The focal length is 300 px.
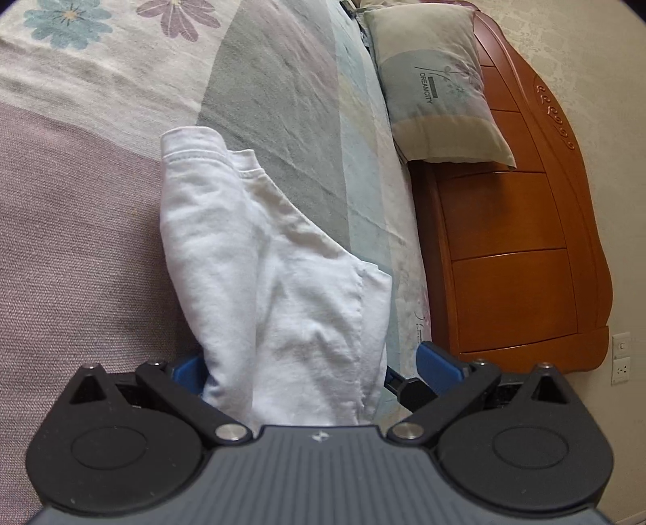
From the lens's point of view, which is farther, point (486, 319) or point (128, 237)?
point (486, 319)

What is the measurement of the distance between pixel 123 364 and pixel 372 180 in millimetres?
489

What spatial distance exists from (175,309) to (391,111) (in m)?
0.802

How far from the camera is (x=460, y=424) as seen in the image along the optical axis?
0.059 metres

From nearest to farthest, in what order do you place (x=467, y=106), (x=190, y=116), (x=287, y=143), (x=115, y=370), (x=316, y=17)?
(x=115, y=370)
(x=190, y=116)
(x=287, y=143)
(x=316, y=17)
(x=467, y=106)

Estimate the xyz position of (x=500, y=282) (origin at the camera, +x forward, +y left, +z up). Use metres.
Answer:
(0.724, -0.494, -0.029)

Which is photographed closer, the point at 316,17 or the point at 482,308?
the point at 316,17

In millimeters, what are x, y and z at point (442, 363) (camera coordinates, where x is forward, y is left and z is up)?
(109, -48, -36)

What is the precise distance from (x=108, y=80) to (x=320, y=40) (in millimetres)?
434

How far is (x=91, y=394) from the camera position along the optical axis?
7.2 cm

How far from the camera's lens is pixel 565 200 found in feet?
2.300

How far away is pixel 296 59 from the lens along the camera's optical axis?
32.8 cm

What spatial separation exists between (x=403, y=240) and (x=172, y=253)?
1.833 ft

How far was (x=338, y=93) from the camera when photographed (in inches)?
17.46

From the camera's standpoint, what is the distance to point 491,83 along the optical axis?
33.08 inches

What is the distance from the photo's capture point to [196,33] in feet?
0.596

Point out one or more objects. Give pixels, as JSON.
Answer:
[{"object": "white garment", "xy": [279, 291]}]

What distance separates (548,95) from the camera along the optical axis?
77.2 centimetres
